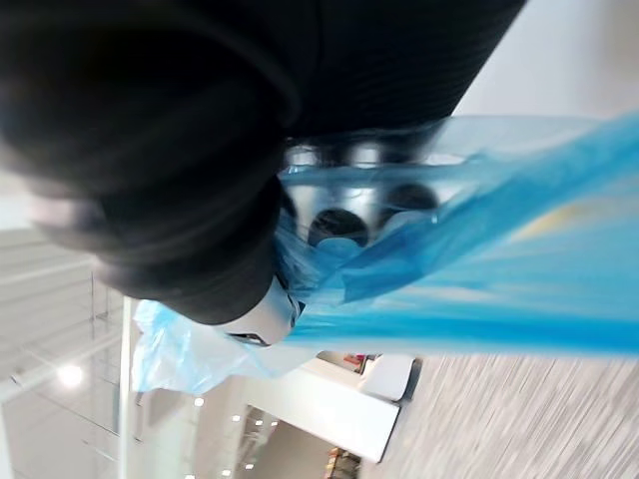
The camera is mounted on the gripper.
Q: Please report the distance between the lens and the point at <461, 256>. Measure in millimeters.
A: 129 mm
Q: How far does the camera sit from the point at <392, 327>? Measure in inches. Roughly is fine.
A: 6 in
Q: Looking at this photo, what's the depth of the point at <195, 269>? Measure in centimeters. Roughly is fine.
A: 7 cm
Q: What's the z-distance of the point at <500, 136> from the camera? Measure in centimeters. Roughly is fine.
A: 11 cm
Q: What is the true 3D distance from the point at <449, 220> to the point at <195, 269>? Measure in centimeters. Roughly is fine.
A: 10 cm
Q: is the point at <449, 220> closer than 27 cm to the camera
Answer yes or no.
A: yes
